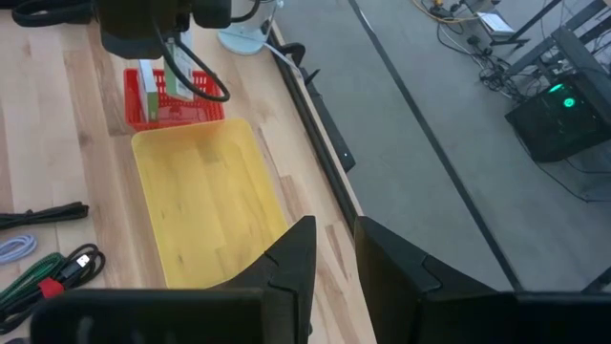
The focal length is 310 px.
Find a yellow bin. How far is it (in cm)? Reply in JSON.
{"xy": [217, 219], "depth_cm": 51.9}
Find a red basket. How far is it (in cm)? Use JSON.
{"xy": [181, 113], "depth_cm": 58.0}
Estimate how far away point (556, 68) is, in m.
2.40
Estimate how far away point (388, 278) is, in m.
0.07
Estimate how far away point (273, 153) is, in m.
0.61
